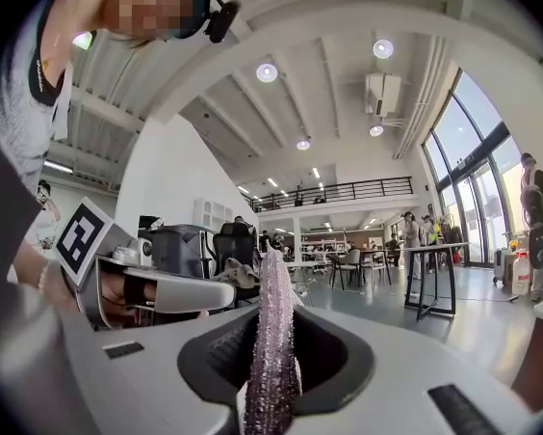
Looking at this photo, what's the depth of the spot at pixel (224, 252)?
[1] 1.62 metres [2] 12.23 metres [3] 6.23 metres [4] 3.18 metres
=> 1
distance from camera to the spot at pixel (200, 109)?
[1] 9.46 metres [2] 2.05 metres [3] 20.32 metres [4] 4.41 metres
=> 4
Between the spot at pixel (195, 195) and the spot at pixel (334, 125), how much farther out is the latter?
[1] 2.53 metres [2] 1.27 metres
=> 1
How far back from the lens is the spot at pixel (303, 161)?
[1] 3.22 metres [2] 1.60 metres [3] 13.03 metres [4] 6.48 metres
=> 4
